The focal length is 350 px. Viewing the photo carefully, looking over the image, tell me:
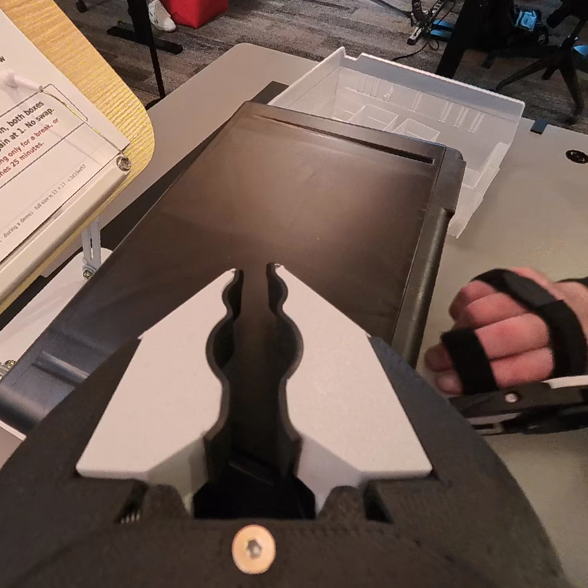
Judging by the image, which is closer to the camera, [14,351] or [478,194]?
[14,351]

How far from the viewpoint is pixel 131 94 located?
30.7 cm

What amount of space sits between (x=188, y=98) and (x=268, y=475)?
71.3 cm

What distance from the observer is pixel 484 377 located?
25.5 centimetres

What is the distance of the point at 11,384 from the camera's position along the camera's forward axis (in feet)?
0.443

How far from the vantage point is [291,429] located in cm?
7.0

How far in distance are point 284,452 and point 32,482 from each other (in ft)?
0.156

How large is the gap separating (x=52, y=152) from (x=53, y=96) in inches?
1.81

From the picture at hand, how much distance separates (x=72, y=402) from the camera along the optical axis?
2.75 inches

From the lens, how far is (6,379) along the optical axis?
136 mm

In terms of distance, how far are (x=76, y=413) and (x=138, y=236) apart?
0.138 metres

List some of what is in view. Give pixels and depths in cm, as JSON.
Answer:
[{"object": "white divided tray", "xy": [402, 117], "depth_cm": 59.4}, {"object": "black cabinet", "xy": [294, 207], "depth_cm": 20.8}, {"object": "wooden board", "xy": [111, 85], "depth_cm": 29.5}]

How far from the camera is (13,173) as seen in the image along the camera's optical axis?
0.741 feet

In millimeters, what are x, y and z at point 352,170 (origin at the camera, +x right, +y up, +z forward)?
(35, 78, 231)

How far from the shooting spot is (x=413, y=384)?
83 mm

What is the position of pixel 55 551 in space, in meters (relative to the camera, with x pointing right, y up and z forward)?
(-0.036, -0.039, 0.046)
